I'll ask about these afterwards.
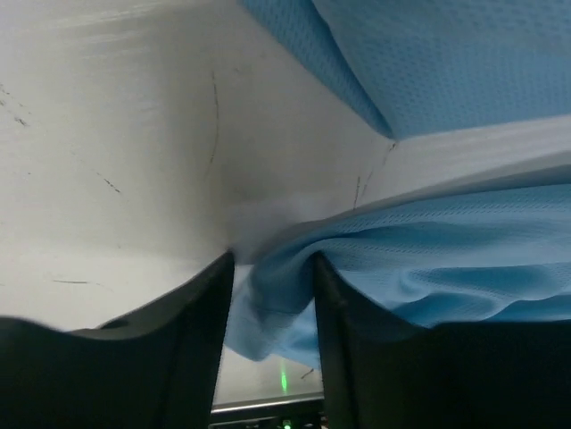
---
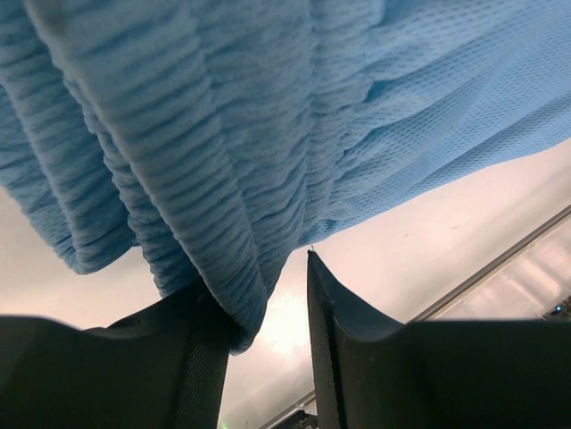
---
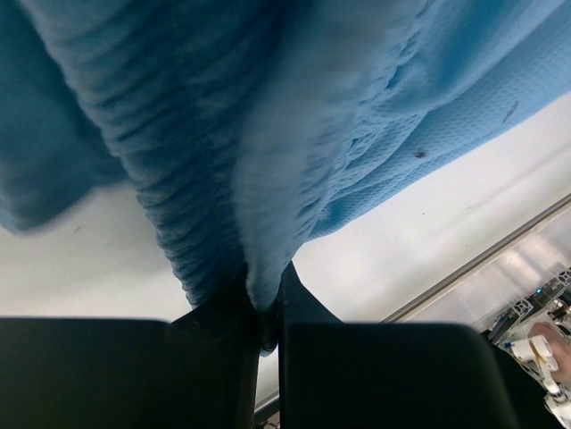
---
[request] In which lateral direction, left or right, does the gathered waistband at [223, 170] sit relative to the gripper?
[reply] left
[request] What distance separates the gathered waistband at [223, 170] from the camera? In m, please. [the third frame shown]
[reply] 0.095 meters
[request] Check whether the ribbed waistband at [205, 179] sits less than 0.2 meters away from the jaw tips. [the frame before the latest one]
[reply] yes
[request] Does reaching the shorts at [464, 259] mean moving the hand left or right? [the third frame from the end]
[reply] right
